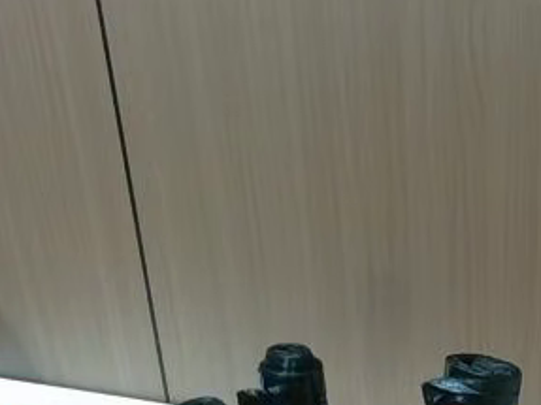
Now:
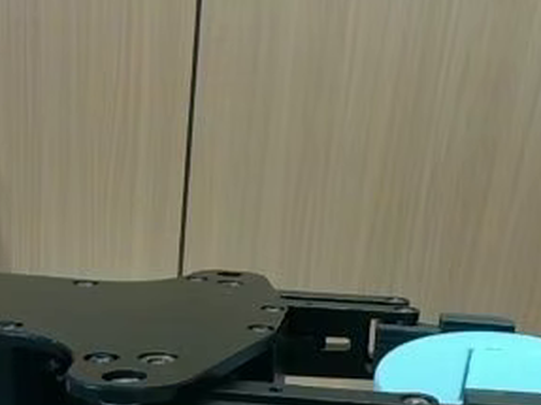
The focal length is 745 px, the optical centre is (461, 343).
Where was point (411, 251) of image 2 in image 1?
[347, 158]
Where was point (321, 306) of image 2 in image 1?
moved
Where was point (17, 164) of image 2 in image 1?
out of view
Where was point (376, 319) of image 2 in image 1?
moved
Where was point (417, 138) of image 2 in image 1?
[326, 47]
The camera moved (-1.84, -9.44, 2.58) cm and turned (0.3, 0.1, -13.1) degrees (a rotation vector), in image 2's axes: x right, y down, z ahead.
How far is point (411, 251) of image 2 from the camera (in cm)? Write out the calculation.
Match in image 1: (347, 158)
Lens distortion: small
Corrected for the turn = (347, 158) rotated by (-0.3, -0.1, 13.1) degrees = (390, 141)
Shift in y = 141 - 251 = -110 px
Pixels from centre = 141 - 343 = -202 px
Depth = (focal length * move down - pixels from centre * move ahead) / shift = (745 * (-9.44) - (-202) * 2.58) / (-110) = (-7032.8 - (-521.16)) / (-110) = -6511.64 / (-110) = 59.2 cm
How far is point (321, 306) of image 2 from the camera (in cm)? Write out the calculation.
Match in image 1: it moved, so can't triangulate
Depth: about 18.9 cm
